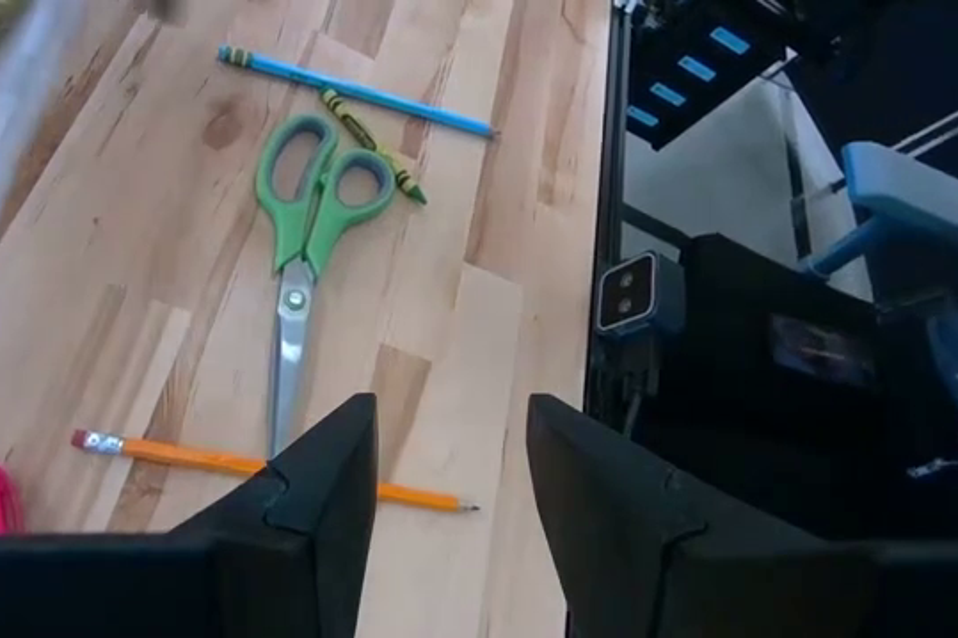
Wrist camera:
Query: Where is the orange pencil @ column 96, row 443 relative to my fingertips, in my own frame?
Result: 14.0 cm to the left, 7.3 cm down, 11.1 cm forward
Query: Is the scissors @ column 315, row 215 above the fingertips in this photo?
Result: yes
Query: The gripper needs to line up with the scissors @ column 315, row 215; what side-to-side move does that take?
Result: 6.1 cm to the left
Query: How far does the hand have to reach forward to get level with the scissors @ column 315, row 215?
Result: 21.9 cm
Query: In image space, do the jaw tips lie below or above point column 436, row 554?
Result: above
